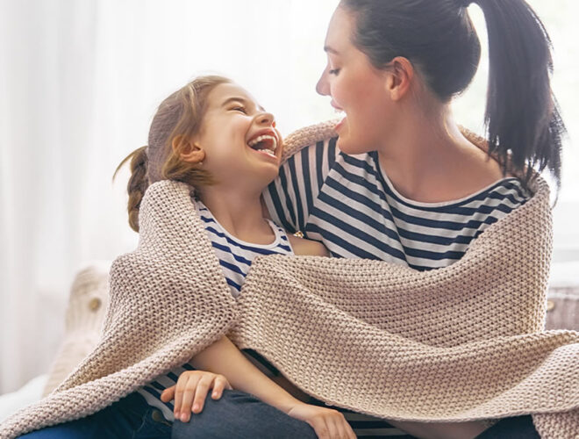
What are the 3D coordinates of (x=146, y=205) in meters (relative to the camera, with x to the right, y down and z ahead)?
(-0.25, -0.02, 1.38)

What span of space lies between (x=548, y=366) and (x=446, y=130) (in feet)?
1.49

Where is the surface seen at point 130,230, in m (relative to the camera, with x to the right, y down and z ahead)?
(-0.48, 0.03, 2.36)

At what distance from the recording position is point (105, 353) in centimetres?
126

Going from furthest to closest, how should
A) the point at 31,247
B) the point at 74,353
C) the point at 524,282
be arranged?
1. the point at 31,247
2. the point at 74,353
3. the point at 524,282

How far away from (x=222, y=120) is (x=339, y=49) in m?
0.25

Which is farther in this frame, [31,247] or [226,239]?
[31,247]

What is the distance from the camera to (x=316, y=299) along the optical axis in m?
1.32

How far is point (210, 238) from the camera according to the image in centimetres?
135

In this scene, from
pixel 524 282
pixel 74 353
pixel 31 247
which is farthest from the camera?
pixel 31 247

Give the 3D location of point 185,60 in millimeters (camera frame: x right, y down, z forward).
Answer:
(-291, -446, 2191)

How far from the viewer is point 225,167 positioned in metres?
1.40

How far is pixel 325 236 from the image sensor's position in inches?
57.1

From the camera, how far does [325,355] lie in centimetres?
130

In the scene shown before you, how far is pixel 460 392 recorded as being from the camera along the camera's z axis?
49.2 inches

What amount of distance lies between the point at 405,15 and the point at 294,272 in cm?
47

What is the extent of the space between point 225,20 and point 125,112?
39 cm

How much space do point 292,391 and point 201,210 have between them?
36cm

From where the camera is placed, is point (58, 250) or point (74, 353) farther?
point (58, 250)

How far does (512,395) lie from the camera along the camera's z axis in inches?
46.4

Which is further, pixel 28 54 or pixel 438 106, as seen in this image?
pixel 28 54

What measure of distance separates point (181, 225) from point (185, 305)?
0.14 metres

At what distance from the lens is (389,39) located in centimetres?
132
